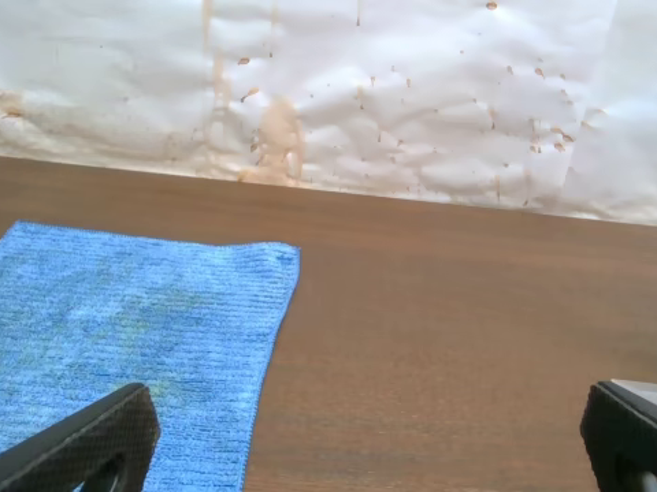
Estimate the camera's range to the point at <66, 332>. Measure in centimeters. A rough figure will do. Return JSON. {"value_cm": 34}
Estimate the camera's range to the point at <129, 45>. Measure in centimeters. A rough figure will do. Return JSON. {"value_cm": 56}
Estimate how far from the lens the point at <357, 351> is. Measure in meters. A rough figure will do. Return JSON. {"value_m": 0.35}
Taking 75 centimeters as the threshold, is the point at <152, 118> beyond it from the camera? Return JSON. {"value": false}
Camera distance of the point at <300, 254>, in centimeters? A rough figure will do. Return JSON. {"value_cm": 46}
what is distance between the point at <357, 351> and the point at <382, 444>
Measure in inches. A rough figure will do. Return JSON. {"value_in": 3}
